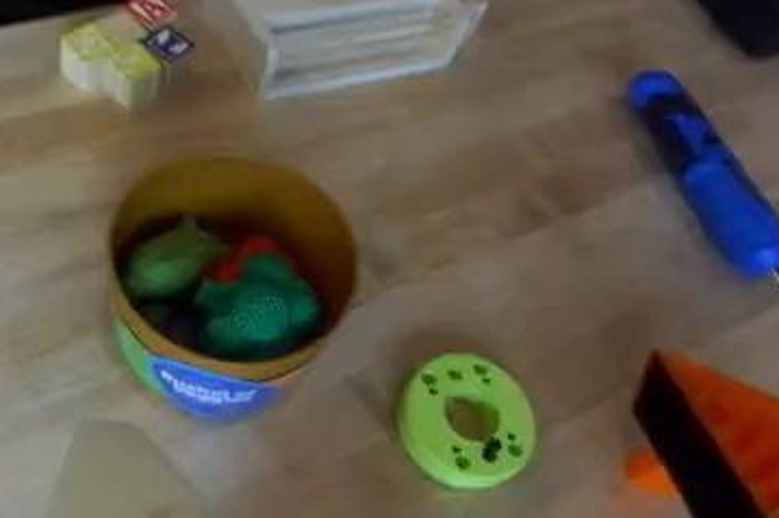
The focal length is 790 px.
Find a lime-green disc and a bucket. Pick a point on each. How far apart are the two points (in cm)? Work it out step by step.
Lime-green disc: pixel (478, 456), depth ~ 48.6 cm
Bucket: pixel (246, 196), depth ~ 47.8 cm
Offset in the image plane ~ 21.3 cm
Depth offset = 48.6 - 47.8 = 0.8 cm
Straight-line distance = sqrt(offset in the image plane**2 + depth offset**2) = sqrt(21.3**2 + 0.8**2) = 21.3 cm
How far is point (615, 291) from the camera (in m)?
0.605
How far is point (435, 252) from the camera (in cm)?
58.3
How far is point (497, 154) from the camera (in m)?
0.647
